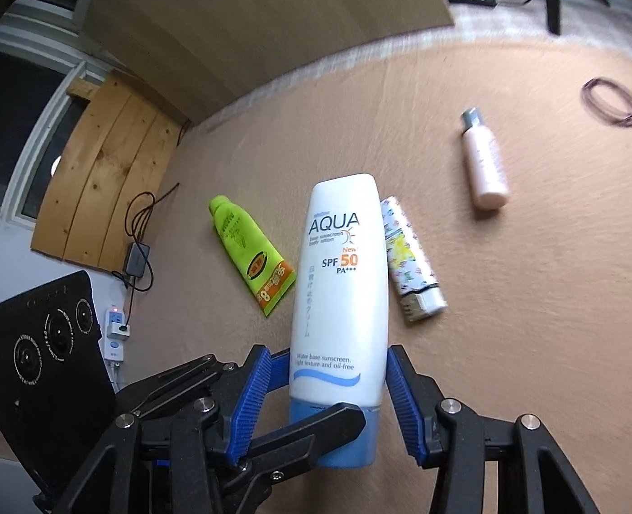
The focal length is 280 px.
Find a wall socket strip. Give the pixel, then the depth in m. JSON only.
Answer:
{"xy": [114, 332], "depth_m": 0.445}

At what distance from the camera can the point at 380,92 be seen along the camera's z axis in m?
0.229

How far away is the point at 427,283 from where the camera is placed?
0.484 feet

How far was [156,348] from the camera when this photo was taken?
1.188ft

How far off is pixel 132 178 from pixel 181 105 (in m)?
0.194

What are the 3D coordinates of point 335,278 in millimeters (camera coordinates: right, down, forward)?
(7, 8, 103)

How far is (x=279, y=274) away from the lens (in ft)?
0.743

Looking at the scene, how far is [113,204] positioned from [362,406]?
639 millimetres

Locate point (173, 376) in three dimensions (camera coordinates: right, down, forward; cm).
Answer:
(-8.1, 6.4, 13.1)

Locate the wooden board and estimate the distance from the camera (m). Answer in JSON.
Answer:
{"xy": [102, 164], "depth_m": 0.461}

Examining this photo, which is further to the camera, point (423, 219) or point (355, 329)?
point (423, 219)

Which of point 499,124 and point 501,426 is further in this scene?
point 499,124

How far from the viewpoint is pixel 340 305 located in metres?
0.098

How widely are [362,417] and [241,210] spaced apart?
238 mm

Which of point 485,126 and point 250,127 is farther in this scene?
point 250,127

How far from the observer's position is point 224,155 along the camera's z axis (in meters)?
0.386

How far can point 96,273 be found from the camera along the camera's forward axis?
0.485 m

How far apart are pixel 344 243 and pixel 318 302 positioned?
0.081ft

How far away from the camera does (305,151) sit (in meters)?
0.267
